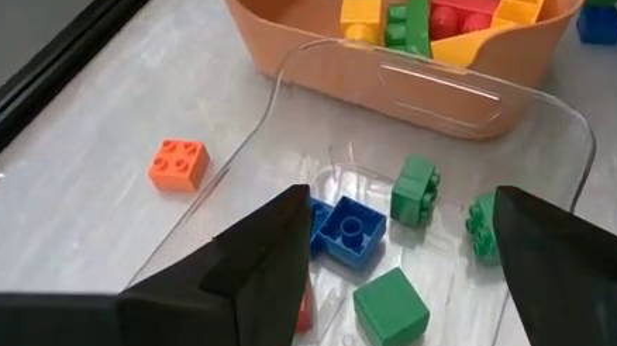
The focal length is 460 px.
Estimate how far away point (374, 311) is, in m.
0.236
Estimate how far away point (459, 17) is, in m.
0.425
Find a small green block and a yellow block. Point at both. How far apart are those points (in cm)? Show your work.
Small green block: at (392, 310), depth ≈ 23.6 cm
Yellow block: at (361, 6), depth ≈ 37.0 cm
Difference across the image ≈ 19.4 cm
Depth difference = 37.0 − 23.6 = 13.4 cm
Total distance = √(difference across the image² + depth difference²) = √(19.4² + 13.4²) = 23.6 cm
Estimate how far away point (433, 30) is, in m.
0.430
